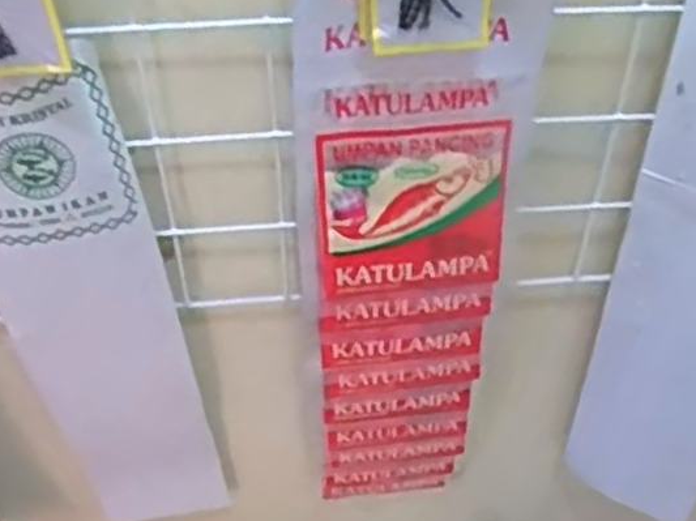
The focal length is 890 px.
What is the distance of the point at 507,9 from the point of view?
1.353 feet

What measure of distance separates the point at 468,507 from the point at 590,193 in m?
0.366

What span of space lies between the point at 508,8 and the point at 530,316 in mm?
224

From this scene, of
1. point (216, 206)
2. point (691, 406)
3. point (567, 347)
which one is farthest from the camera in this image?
point (567, 347)

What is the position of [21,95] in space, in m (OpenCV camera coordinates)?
(-0.142, -0.071, 0.403)

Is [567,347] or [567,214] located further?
[567,347]

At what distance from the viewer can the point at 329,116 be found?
0.435m

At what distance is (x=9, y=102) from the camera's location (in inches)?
15.85

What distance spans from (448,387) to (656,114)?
21.5 centimetres

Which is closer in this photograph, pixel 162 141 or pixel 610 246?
pixel 162 141

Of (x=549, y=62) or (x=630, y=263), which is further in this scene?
(x=630, y=263)

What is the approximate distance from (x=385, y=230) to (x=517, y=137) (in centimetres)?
8.3

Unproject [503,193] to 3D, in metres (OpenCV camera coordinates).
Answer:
(0.083, -0.034, 0.471)

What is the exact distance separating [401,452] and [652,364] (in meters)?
0.187

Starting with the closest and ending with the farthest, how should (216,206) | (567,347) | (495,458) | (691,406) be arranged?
(216,206)
(691,406)
(567,347)
(495,458)

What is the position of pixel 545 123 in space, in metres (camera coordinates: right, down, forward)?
(0.100, -0.068, 0.454)

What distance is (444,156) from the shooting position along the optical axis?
0.455m

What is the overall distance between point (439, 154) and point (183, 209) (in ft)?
0.466

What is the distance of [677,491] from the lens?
598 millimetres

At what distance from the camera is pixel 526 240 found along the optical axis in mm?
505

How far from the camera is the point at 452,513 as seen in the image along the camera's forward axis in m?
0.757

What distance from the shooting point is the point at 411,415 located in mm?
592

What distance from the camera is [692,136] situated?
0.456 meters
